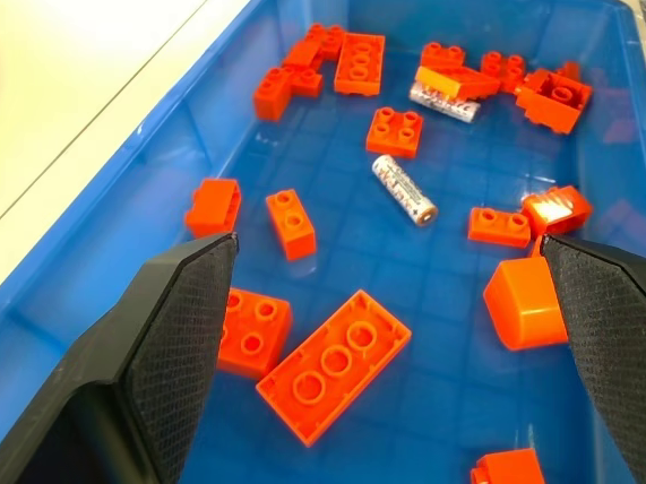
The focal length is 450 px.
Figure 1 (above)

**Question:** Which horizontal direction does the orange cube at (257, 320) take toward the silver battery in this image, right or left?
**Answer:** right

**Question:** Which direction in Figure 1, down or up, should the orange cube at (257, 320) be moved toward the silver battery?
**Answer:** up

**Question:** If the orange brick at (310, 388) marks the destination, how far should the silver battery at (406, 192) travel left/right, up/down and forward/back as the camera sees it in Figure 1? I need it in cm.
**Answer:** left: 4.6 / down: 8.0 / back: 6.5

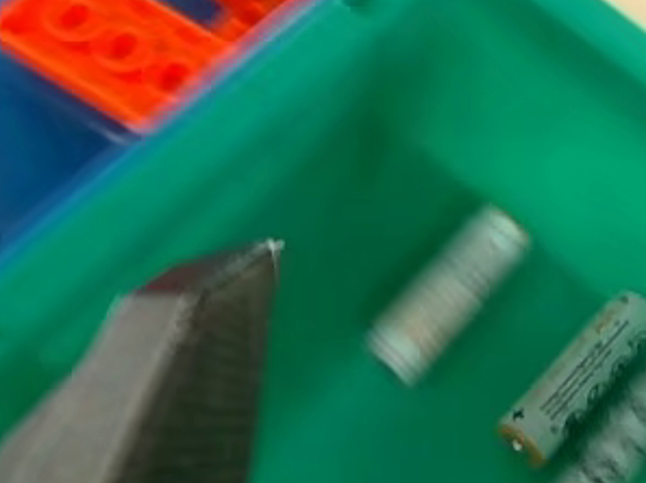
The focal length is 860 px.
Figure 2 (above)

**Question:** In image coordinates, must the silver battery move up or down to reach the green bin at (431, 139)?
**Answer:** up

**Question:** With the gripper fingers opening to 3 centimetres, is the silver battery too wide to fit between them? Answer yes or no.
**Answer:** no

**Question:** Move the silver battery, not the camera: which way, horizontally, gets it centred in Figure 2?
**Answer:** left

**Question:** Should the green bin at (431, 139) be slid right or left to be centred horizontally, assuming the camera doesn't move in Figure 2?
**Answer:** left

